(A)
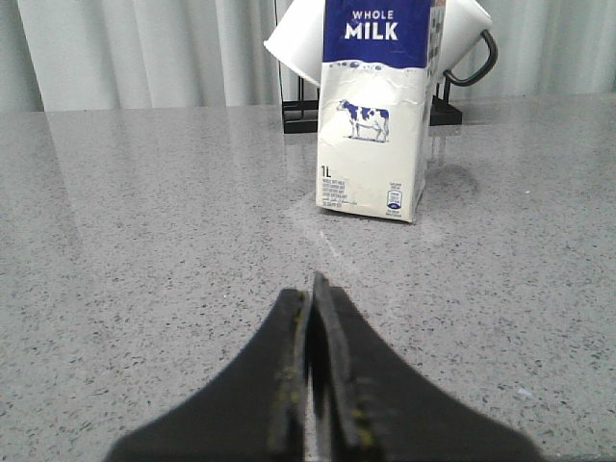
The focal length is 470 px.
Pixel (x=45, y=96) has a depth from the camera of 29.4 in.
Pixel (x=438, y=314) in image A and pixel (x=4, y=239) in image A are 12.2 in apart.
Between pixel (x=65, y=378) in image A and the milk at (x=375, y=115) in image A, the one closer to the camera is pixel (x=65, y=378) in image A.
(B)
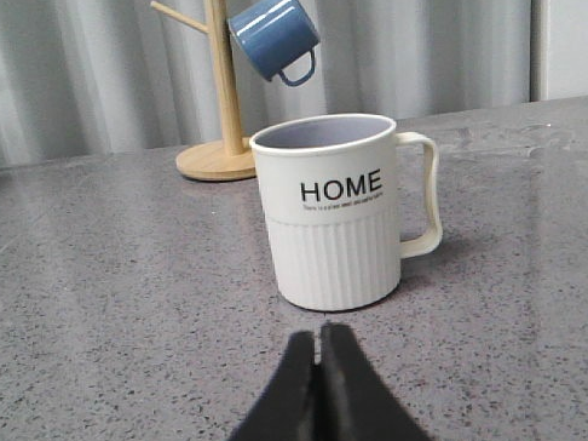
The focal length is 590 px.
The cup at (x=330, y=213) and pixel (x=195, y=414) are 4.6 in apart.
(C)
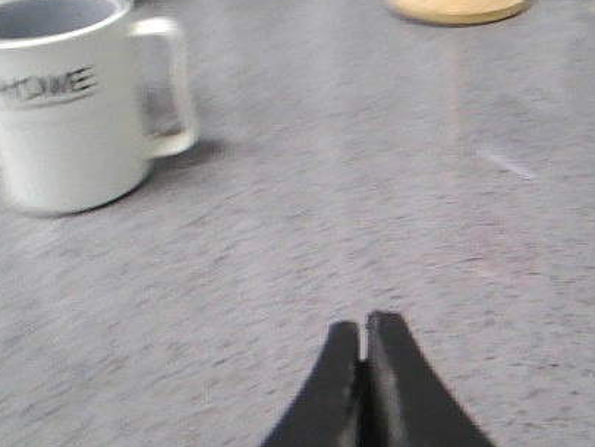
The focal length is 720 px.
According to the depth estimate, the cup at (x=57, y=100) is 13.9 in from the camera.
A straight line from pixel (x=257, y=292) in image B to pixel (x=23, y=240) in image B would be 9.7 in long.
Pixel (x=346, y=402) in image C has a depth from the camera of 3.5 in.
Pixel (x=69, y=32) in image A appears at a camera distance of 27.7 in.
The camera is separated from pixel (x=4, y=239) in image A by 13.7 in.
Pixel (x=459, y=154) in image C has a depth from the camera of 16.1 in.
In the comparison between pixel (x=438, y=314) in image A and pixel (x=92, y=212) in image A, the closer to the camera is pixel (x=438, y=314) in image A.
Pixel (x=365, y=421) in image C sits 3.6 in from the camera.
